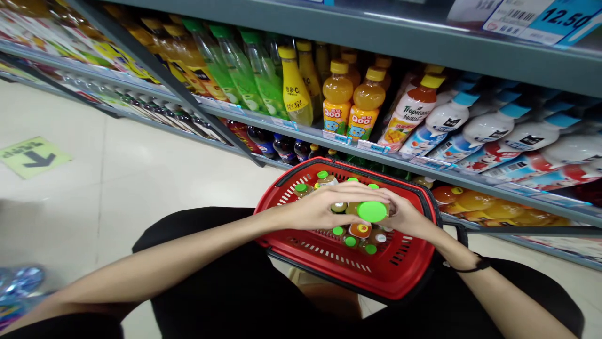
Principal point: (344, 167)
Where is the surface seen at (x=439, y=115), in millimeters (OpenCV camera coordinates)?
(167, -121, 264)

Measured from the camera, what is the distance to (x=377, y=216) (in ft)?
0.689

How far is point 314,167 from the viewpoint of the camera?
57.3cm

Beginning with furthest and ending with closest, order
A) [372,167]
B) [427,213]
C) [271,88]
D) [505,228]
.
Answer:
[505,228] → [372,167] → [427,213] → [271,88]

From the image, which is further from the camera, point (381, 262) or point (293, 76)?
point (381, 262)

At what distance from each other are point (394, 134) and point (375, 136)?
4.49 inches

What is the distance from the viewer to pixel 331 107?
1.028ft

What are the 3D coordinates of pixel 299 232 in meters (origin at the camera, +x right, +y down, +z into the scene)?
(-0.171, 0.326, 0.568)

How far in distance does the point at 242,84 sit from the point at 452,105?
43.2cm

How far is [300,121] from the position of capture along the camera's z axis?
39.1 centimetres

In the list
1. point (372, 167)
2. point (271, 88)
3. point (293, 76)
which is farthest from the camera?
point (372, 167)

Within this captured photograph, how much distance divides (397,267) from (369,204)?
371 millimetres

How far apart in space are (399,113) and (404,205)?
224 millimetres

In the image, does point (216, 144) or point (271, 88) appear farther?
point (216, 144)

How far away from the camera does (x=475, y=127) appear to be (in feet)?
0.855

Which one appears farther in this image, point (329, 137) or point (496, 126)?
point (329, 137)

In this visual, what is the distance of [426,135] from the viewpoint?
0.298m

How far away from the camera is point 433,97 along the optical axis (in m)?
0.249

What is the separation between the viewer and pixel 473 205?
1.765 ft

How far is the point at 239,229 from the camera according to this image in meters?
0.203

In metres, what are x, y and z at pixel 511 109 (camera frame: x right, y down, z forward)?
(0.252, -0.117, 0.227)

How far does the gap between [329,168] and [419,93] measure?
15.72 inches

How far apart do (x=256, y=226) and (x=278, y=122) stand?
34.0 centimetres
